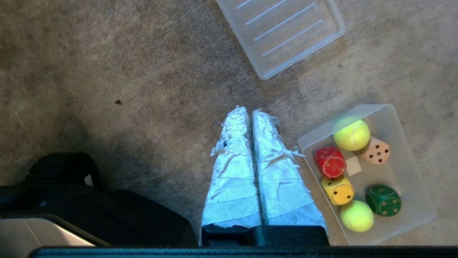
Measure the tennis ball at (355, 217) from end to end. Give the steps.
Real size ≈ 6.4 cm
Edge pixels: (344, 224), (370, 209)
Size in the image = √((370 − 344)² + (224 − 209)²) = 30 px
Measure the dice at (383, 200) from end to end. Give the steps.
Real size ≈ 6.5 cm
Edge pixels: (383, 185), (383, 216)
Size in the image = 216 − 185 = 31 px
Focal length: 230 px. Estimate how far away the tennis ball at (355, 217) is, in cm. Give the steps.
Depth = focal length × real size ÷ size in the image = 230 × 6.4 ÷ 30 = 49.1 cm
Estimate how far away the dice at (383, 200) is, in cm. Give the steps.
Depth = focal length × real size ÷ size in the image = 230 × 6.5 ÷ 31 = 48.2 cm
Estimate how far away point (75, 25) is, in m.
0.447
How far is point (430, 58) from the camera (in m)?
0.453
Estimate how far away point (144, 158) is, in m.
0.512
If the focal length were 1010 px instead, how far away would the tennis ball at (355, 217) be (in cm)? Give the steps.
Depth = focal length × real size ÷ size in the image = 1010 × 6.4 ÷ 30 = 215.5 cm
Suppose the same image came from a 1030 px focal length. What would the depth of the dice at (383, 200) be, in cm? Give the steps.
Depth = focal length × real size ÷ size in the image = 1030 × 6.5 ÷ 31 = 216.0 cm
